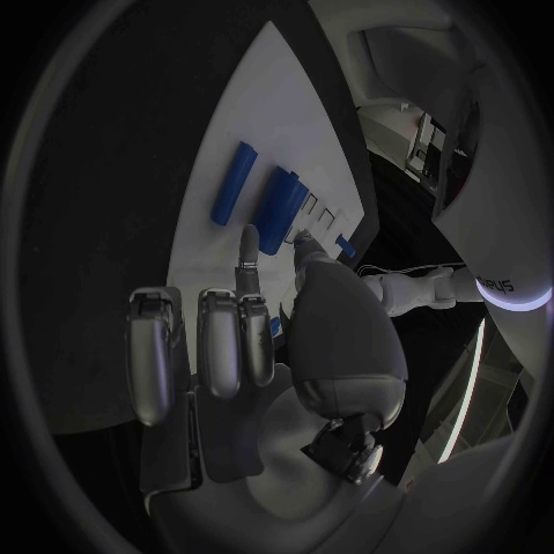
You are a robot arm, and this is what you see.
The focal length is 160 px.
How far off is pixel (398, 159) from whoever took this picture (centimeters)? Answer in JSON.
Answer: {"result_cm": 93.2}
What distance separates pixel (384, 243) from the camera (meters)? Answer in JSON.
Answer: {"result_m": 1.104}
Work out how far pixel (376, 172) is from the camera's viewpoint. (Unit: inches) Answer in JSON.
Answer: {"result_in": 41.6}
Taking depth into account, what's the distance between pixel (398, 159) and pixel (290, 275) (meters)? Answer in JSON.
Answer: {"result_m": 1.435}
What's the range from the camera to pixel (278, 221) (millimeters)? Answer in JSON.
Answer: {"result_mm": 128}
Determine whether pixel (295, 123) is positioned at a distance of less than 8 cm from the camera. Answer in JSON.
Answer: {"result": false}
